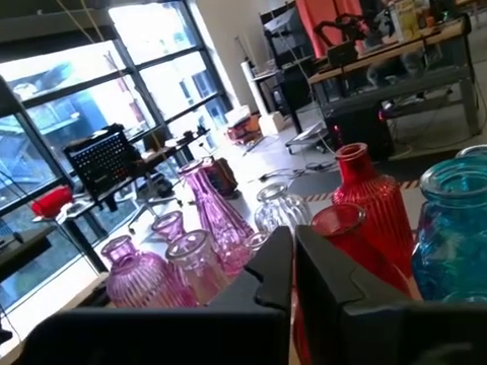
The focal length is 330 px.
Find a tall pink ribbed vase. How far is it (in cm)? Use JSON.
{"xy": [224, 223], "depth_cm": 41.4}
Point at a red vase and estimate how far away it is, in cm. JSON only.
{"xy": [370, 191], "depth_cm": 27.4}
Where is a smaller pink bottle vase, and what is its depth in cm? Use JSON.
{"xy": [145, 285], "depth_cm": 30.9}
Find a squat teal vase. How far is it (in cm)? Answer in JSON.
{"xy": [483, 254], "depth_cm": 16.5}
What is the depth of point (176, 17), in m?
5.11
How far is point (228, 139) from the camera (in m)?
5.28
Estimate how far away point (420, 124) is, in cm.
323.9
